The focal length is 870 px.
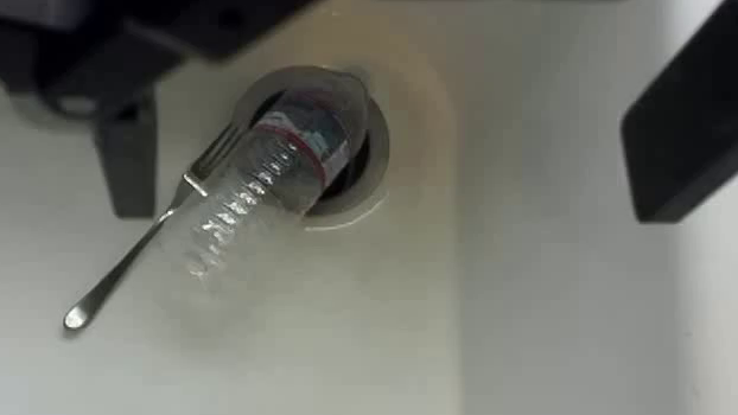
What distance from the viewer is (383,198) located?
351 mm

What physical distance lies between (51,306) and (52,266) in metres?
0.015

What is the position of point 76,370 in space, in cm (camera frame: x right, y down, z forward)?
(-10.6, 5.9, 30.0)

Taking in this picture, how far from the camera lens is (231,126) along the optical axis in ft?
1.090

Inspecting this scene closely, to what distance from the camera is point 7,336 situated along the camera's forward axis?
0.297 m

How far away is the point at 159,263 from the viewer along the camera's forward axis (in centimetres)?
32.0

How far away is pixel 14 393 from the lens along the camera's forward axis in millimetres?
292

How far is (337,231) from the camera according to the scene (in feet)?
1.119

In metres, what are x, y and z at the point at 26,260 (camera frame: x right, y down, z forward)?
(-0.126, 0.019, 0.307)

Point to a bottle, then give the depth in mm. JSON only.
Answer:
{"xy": [277, 160], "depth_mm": 321}

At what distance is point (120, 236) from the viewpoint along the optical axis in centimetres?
31.9

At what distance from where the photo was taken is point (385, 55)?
370 millimetres
